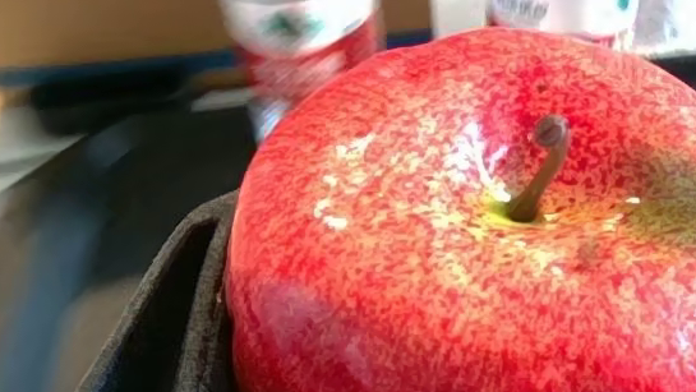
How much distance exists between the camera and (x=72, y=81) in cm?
52.0

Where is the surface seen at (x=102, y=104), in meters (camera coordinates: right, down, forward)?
(-0.142, -0.053, 0.504)

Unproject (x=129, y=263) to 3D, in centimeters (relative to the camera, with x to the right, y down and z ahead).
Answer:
(-10.9, 3.5, 42.8)

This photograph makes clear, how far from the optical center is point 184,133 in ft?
1.62

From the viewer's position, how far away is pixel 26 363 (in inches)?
14.85

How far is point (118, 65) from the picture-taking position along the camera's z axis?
514 millimetres

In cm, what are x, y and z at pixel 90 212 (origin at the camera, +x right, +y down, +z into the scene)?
(-13.5, 0.9, 45.1)

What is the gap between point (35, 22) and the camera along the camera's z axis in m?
0.49

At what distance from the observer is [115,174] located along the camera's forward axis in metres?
0.47

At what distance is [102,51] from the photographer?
507 mm

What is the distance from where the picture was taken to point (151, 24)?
0.50 metres

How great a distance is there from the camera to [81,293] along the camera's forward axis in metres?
0.42
